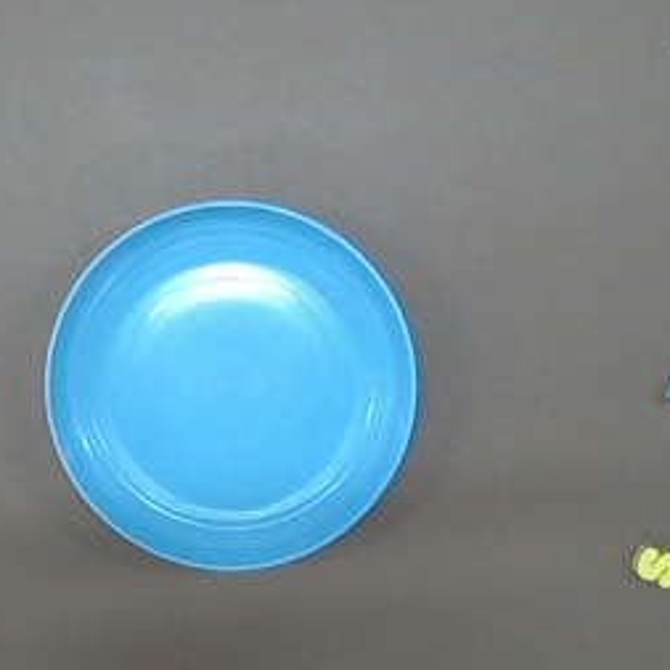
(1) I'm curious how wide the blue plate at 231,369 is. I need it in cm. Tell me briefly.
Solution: Something like 19.7 centimeters.
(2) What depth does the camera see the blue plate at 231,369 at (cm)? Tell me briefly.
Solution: I'd estimate 56.5 centimeters.
